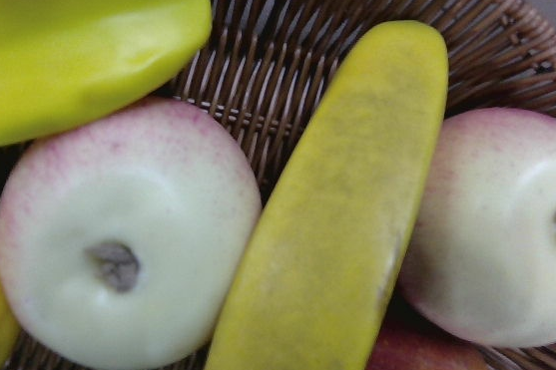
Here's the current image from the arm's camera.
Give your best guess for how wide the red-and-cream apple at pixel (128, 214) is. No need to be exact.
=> I'd put it at 6 cm.
